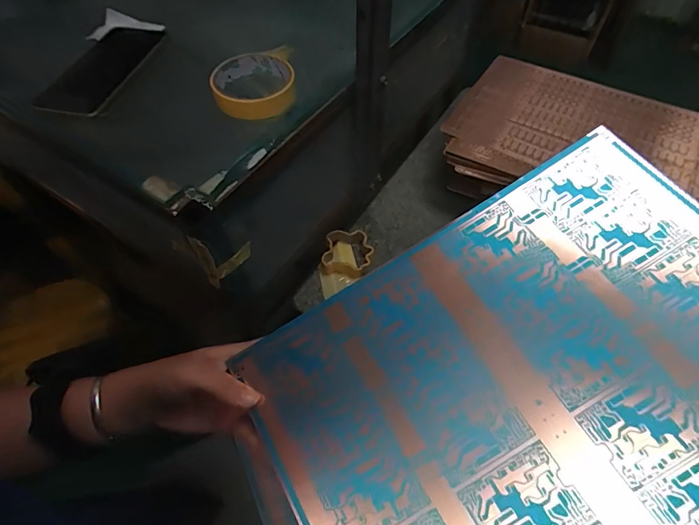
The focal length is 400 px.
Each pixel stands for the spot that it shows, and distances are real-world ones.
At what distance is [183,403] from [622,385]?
325mm

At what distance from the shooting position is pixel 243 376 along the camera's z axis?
327 millimetres

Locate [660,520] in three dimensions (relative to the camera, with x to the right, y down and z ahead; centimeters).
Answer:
(18.8, 15.6, 24.3)

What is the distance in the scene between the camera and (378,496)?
28.2 cm

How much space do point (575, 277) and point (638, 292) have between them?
0.138 ft

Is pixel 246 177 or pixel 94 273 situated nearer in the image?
pixel 246 177

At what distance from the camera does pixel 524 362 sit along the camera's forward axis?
291mm

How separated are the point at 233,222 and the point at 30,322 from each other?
0.59 meters

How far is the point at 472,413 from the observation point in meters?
0.29

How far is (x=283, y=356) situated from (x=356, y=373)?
0.204 feet

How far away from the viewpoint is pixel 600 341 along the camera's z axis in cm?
28.5

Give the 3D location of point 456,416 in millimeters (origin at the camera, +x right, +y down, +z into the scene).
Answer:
(77, 111, 289)

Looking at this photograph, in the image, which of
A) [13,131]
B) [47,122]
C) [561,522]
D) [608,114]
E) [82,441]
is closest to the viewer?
[561,522]

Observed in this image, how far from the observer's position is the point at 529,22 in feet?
5.34

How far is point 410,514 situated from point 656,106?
0.68m

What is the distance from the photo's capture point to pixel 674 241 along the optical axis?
29.6cm

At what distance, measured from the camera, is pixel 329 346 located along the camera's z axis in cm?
32.2

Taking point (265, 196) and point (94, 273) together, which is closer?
point (265, 196)

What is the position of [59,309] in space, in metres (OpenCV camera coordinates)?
(-0.537, 0.088, 0.744)

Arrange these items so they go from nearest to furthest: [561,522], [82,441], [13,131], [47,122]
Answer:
1. [561,522]
2. [82,441]
3. [47,122]
4. [13,131]

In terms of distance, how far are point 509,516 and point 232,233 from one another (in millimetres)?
319

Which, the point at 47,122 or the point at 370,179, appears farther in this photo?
the point at 370,179

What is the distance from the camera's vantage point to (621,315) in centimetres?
28.9
